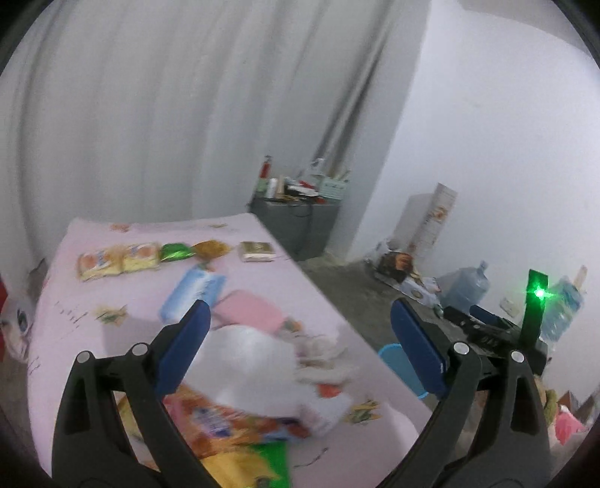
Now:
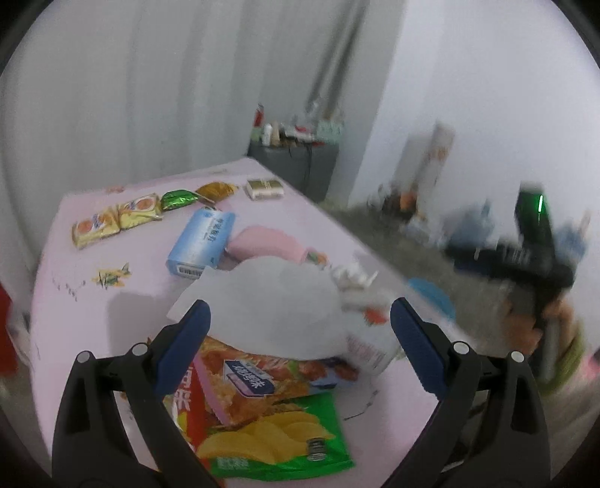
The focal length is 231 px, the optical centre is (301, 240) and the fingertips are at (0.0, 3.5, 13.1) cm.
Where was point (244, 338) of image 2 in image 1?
[215, 391]
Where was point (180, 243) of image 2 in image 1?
[172, 298]
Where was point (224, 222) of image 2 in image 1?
[214, 284]
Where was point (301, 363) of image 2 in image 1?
[258, 418]
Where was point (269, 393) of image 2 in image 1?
[228, 436]
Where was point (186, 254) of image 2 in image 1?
[176, 310]
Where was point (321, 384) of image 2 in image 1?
[274, 437]
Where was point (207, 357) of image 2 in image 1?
[182, 402]
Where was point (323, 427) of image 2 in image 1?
[272, 469]
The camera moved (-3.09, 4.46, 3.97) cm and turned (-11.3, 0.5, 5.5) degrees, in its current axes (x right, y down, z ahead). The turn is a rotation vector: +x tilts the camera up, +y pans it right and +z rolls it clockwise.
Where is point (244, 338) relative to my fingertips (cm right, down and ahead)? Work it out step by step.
Same point in image 1: (215, 391)
Lens distortion: too large to triangulate
Depth ≈ 19.0 cm
Right of the camera ≈ -5.1 cm
Down from the camera ≈ 8.8 cm
Offset = (right, down, depth) − fingertips = (-5.1, 8.8, 19.0) − (0.0, 3.5, 13.1) = (-5.1, 5.3, 5.9) cm
Would the fingertips close on that exact spot? no
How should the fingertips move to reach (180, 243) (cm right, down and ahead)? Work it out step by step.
Same point in image 1: (172, 298)
Lens distortion: too large to triangulate
Depth ≈ 28.8 cm
Right of the camera ≈ -16.7 cm
Down from the camera ≈ 0.4 cm
Offset = (right, down, depth) − fingertips = (-16.7, 0.4, 28.8) − (0.0, 3.5, 13.1) = (-16.7, -3.1, 15.7) cm
Would the fingertips close on that exact spot? no
